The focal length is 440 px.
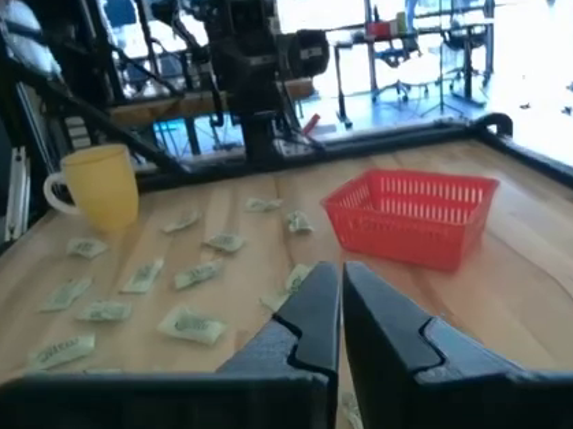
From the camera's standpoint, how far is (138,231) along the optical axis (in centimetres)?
60.1

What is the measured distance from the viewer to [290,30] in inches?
21.95

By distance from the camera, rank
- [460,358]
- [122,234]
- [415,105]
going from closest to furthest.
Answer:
[460,358]
[122,234]
[415,105]

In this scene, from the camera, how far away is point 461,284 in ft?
1.256

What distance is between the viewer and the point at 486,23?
4.029m

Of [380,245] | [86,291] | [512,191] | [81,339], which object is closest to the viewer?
[81,339]

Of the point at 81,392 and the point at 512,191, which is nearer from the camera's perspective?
the point at 81,392

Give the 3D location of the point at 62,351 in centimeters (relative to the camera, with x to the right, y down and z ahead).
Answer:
(-18.4, 11.3, 37.4)

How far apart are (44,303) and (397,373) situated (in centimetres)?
48.2

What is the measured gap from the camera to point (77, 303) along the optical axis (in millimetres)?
453

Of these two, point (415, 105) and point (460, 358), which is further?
point (415, 105)

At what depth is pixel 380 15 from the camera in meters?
4.061

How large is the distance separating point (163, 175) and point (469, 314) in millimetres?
556

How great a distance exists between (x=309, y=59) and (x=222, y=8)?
4.90 inches

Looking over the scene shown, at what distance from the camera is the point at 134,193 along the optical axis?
0.629m

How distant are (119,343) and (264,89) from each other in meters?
0.351

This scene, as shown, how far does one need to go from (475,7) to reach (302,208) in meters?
4.297

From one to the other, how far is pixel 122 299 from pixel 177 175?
339 millimetres

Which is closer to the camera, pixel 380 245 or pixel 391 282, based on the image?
pixel 391 282

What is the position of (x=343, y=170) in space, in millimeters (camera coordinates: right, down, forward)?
(92, -71, 706)

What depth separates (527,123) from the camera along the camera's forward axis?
3600mm

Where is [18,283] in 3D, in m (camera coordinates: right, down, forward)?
(-0.303, 0.078, 0.515)

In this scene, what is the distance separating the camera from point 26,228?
0.675 m
